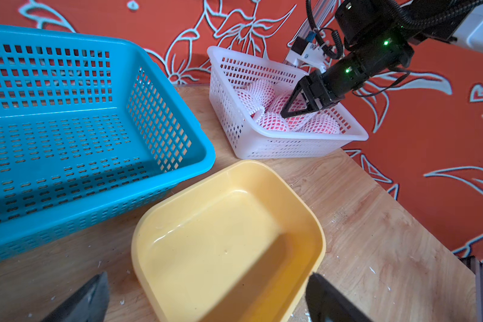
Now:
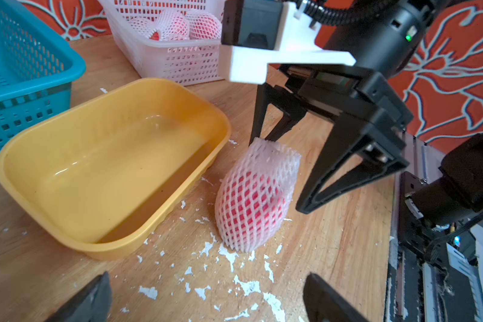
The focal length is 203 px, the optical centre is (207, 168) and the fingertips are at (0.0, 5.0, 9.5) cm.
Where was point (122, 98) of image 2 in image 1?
[224, 177]
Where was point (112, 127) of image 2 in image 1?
[207, 198]
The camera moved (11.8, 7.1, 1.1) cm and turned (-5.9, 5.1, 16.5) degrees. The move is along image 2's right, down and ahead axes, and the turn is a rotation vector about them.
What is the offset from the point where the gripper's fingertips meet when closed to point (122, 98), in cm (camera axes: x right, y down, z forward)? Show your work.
Match in image 1: (224, 177)
Lens distortion: small
Corrected for the turn = (224, 177) rotated by (5.9, -5.1, -16.5) degrees = (205, 154)
Disparity in x = 205 − 122 = 83 px
Pixels from centre = 205 − 207 = -2 px
Depth = (focal length × move right − pixels from centre × move ahead) / disparity = (203 × 11.8 − (-2) × 1.1) / 83 = (2395.4 − (-2.2)) / 83 = 2397.6 / 83 = 28.9 cm
Right of the camera ≈ -12.1 cm
Down from the camera ≈ -9.4 cm
Offset = (right, down, depth) − fingertips = (-12.1, -9.4, 28.9) − (0.0, 5.0, 9.5) = (-12.1, -14.4, 19.4) cm
Would closing now pinch that exact spot? no
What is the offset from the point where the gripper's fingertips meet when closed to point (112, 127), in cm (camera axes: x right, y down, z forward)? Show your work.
Match in image 1: (207, 198)
Lens distortion: small
Corrected for the turn = (207, 198) rotated by (5.9, -5.1, -16.5) degrees = (195, 179)
Disparity in x = 195 − 112 = 83 px
Pixels from centre = 195 − 207 = -12 px
Depth = (focal length × move right − pixels from centre × move ahead) / disparity = (203 × 11.8 − (-12) × 1.1) / 83 = (2395.4 − (-13.2)) / 83 = 2408.6 / 83 = 29.0 cm
Right of the camera ≈ -13.6 cm
Down from the camera ≈ -5.6 cm
Offset = (right, down, depth) − fingertips = (-13.6, -5.6, 29.0) − (0.0, 5.0, 9.5) = (-13.6, -10.6, 19.5) cm
Would closing now pinch that exact spot? no
